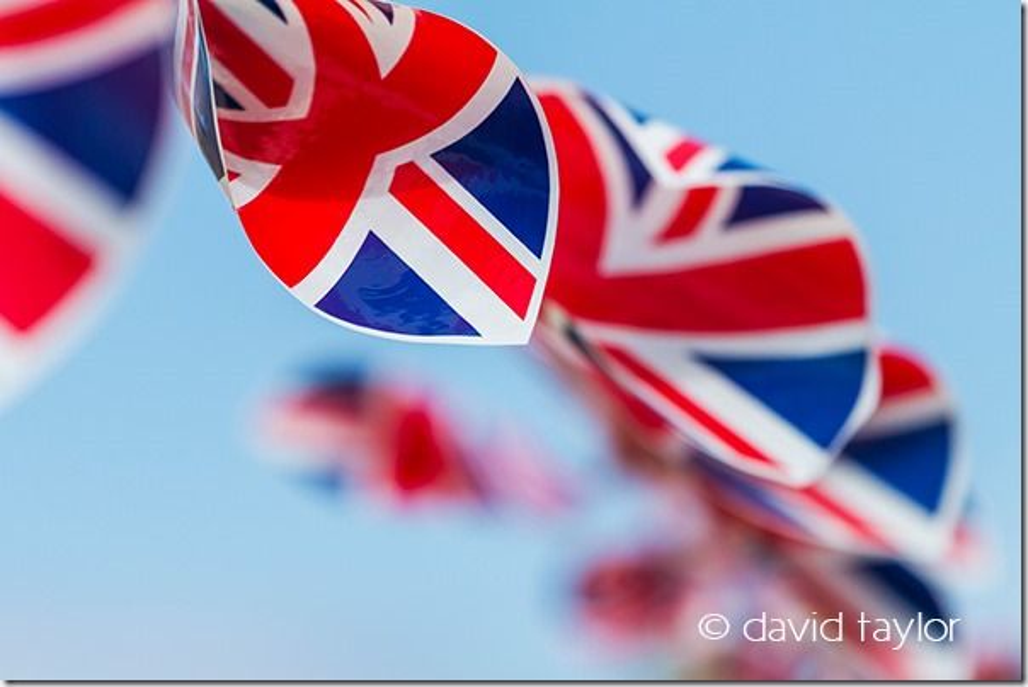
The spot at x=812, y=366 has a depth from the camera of 0.941 meters.
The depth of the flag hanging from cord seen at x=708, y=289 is 0.965 meters.
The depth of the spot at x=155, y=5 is 0.911 meters.
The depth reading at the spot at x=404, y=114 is 0.738 meters.
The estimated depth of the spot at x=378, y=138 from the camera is 0.740 meters.
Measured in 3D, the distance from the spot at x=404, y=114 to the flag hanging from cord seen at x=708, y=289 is 0.266 meters.
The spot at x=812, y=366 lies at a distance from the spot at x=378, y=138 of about 0.282 meters.
